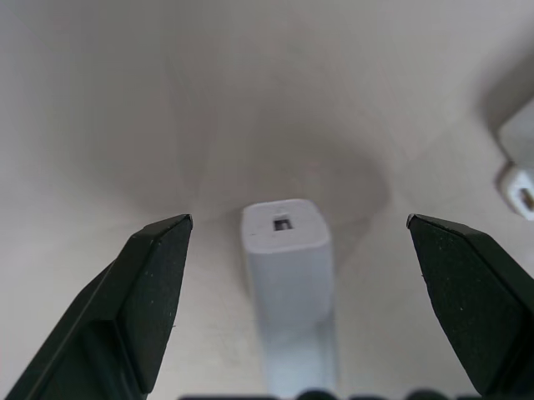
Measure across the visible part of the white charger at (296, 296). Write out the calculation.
Actual size ≈ 2.3 cm
Endpoints: (253, 304), (333, 290)
Size in the image = √((333 - 253)² + (304 - 290)²) = 81 px
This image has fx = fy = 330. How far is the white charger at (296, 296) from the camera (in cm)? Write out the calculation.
Depth = focal length · actual size / size in the image = 330 · 2.3 / 81 = 9.4 cm
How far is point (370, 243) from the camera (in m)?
0.113
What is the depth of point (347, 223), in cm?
11.1
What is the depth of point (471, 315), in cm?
7.1
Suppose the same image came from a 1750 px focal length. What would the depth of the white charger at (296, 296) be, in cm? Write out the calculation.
Depth = focal length · actual size / size in the image = 1750 · 2.3 / 81 = 49.7 cm
